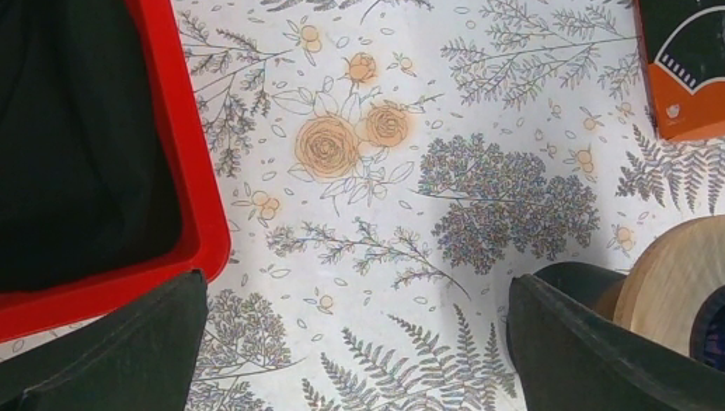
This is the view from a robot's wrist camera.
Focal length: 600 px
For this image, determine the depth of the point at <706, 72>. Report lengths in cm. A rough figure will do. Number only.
38
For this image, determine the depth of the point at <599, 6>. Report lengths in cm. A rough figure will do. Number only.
43
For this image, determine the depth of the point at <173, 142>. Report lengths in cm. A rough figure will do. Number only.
27
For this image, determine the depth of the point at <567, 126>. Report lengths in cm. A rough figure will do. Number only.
41
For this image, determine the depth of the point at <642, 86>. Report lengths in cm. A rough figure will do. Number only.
43
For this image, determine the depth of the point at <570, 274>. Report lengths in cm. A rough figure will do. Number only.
38
